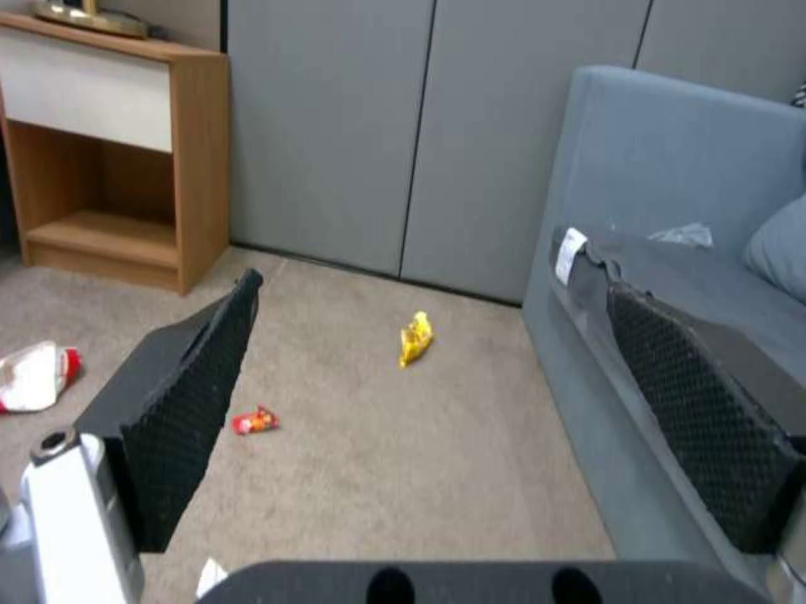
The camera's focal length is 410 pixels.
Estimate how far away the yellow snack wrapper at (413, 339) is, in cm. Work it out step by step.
Actual size ≈ 7.6 cm
Edges: (401, 329), (425, 350)
Apparent size = √((425 − 401)² + (350 − 329)²) = 32 px
Distance from the camera = focal length × actual size / apparent size = 410 × 7.6 / 32 = 97.4 cm
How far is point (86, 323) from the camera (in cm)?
87.8
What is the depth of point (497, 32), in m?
1.110
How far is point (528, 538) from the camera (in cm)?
65.4
